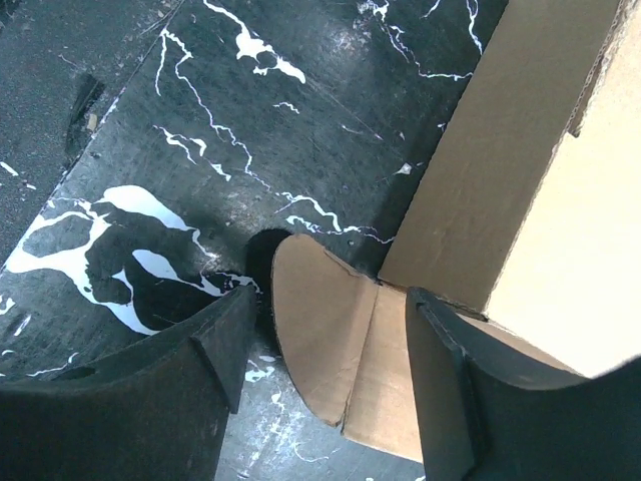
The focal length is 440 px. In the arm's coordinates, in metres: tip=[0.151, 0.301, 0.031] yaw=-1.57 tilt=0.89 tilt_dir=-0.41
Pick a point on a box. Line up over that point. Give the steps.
Box: pixel (595, 253)
Going straight down, the gripper lands at: (319, 292)
Error right in the image: about 0.070 m
Error up in the image: about 0.016 m
Image right, in the arm's axes = (cos(yaw), sin(yaw)) = (cos(-1.57), sin(-1.57)) = (0.001, -1.000)
Image up, in the arm's axes = (-sin(yaw), cos(yaw)) = (1.000, 0.001)
Move = error right * image right + error up * image up = 0.070 * (0.001, -1.000) + 0.016 * (1.000, 0.001) = (0.016, -0.070) m
New position = tip + move = (0.151, 0.301) + (0.016, -0.070) = (0.167, 0.231) m
Length of the move = sqrt(0.016^2 + (-0.070)^2) = 0.072 m
Already lined up (within 0.02 m)? 0.072 >= 0.02, so no
